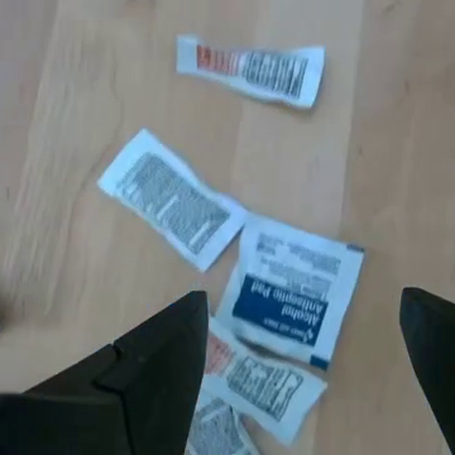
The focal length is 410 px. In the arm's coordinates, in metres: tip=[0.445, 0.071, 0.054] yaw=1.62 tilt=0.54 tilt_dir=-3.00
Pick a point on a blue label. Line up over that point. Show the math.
Blue label: at (290, 314)
Going straight down, the gripper lands at: (298, 305)
Gap right in the image ~ -0.003 m
Gap up in the image ~ -0.003 m
Image right, in the arm's axes = (cos(yaw), sin(yaw)) = (cos(1.62), sin(1.62)) = (-0.049, 0.999)
Image up, in the arm's axes = (-sin(yaw), cos(yaw)) = (-0.999, -0.049)
Move = gap right * image right + gap up * image up = -0.003 * (-0.049, 0.999) + (-0.003) * (-0.999, -0.049) = (0.003, -0.003) m
Goal = tip + move = (0.445, 0.071) + (0.003, -0.003) = (0.448, 0.068) m
Length of the move = sqrt(0.003**2 + (-0.003)**2) = 0.004 m
Lined up to begin with (within 0.02 m)? 0.004 < 0.02, so yes
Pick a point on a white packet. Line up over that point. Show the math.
White packet: at (273, 75)
Going straight down, the gripper lands at: (298, 305)
Gap right in the image ~ -0.009 m
Gap up in the image ~ 0.097 m
Image right, in the arm's axes = (cos(yaw), sin(yaw)) = (cos(1.62), sin(1.62)) = (-0.049, 0.999)
Image up, in the arm's axes = (-sin(yaw), cos(yaw)) = (-0.999, -0.049)
Move = gap right * image right + gap up * image up = -0.009 * (-0.049, 0.999) + 0.097 * (-0.999, -0.049) = (-0.096, -0.014) m
Goal = tip + move = (0.445, 0.071) + (-0.096, -0.014) = (0.349, 0.057) m
Length of the move = sqrt((-0.096)**2 + (-0.014)**2) = 0.097 m
Lined up to begin with (within 0.02 m)? 0.097 >= 0.02, so no
